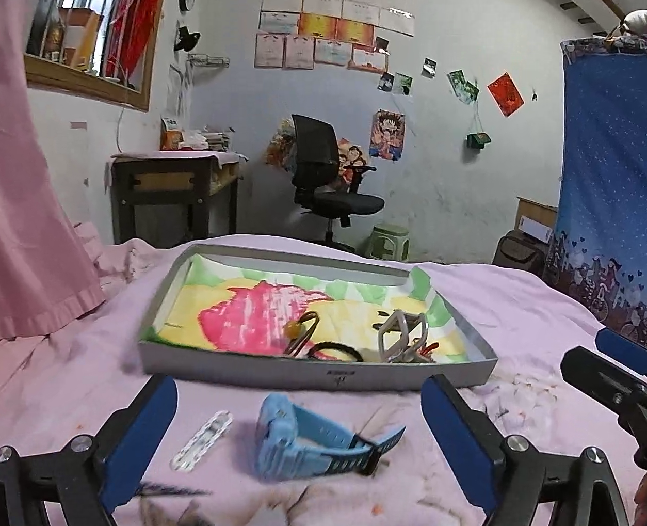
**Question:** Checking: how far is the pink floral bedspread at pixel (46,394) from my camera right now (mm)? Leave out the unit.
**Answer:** 159

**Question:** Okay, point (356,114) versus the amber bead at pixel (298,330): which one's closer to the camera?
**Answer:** amber bead at pixel (298,330)

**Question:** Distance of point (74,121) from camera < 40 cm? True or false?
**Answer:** false

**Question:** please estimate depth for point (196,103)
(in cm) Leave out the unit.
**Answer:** 190.6

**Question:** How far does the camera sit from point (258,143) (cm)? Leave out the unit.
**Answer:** 208.6

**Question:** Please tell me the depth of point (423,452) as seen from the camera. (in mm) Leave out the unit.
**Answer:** 202

